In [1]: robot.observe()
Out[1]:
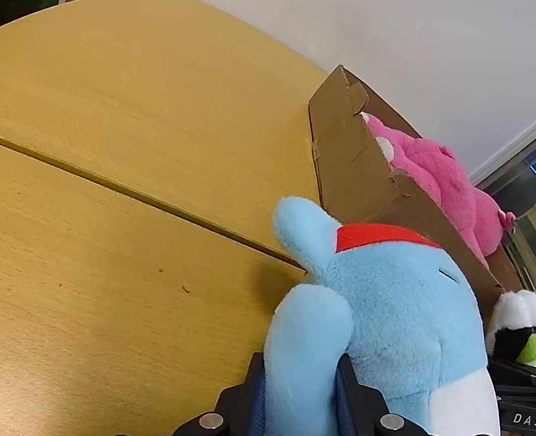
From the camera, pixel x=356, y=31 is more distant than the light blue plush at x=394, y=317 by 65.4 cm.
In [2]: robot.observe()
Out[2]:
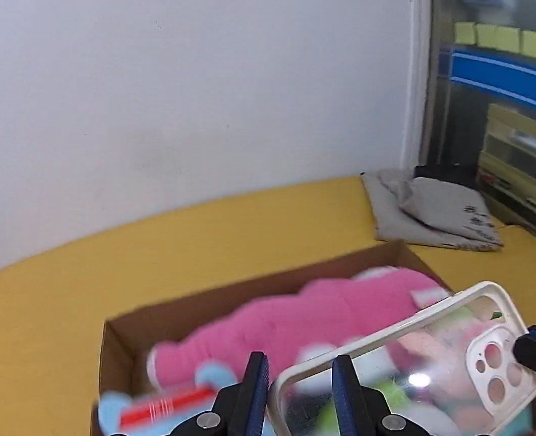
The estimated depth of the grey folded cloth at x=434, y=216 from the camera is 60.1 cm.
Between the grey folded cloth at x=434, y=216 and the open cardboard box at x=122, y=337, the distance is 62.7 cm.
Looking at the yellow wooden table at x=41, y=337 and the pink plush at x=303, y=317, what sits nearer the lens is the pink plush.
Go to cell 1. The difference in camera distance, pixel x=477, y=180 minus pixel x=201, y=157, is 82.5 cm.
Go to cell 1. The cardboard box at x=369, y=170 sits 22.5 cm from the camera.
